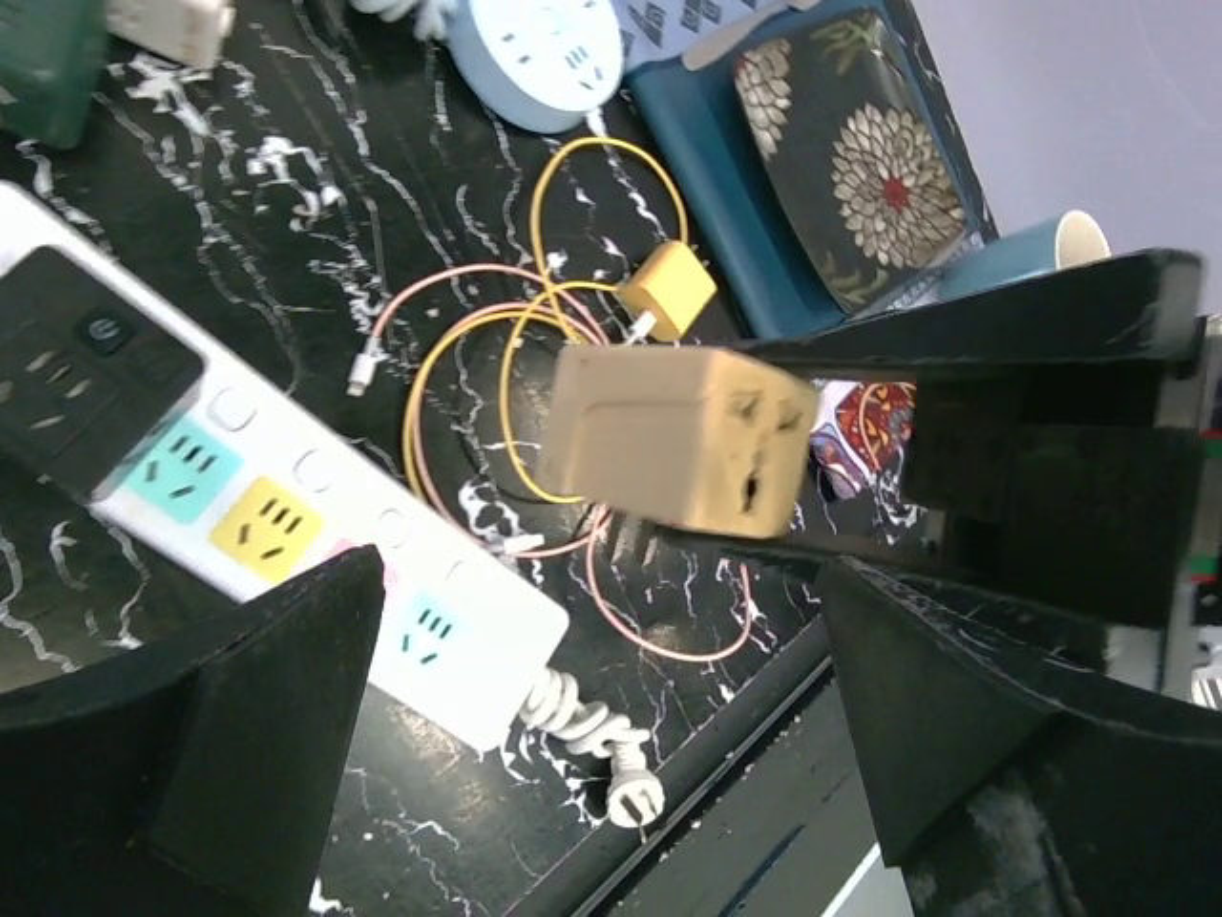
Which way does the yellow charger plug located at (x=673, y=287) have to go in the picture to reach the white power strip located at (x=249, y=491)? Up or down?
Down.
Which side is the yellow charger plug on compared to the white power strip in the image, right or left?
Right.
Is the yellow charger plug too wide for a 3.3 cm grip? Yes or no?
Yes.
